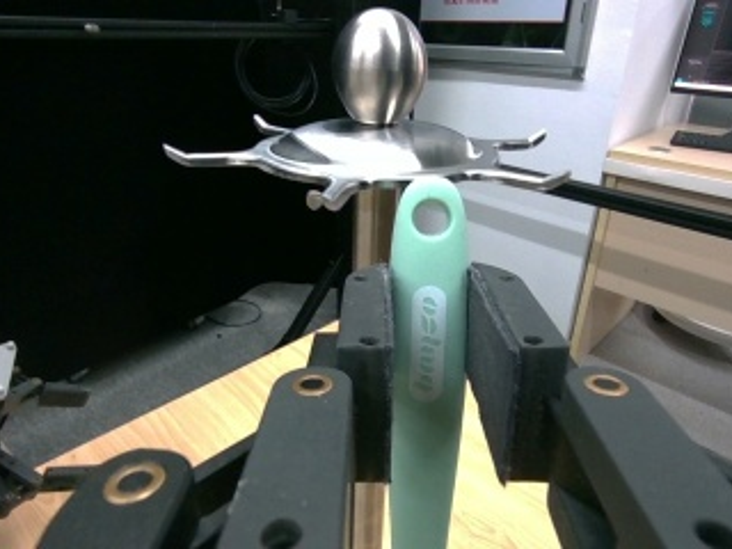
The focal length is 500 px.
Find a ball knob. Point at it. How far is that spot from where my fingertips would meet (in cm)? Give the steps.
Where the fingertips would meet: at (425, 303), depth ≈ 11.2 cm
Ball knob: at (380, 51), depth ≈ 15.2 cm
Ahead = object depth - fingertip depth = 15.2 - 11.2 = 4.0 cm
Right of the fingertips ≈ -1.0 cm
Down from the fingertips ≈ -7.5 cm
Total distance = √(ahead² + right² + down²) = √(4.0² + (-1.0)² + (-7.5)²) = 8.6 cm
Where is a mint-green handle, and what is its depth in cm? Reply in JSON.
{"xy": [428, 252], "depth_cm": 9.8}
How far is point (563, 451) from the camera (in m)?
0.071
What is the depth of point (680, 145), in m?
1.396
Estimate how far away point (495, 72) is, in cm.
149.5
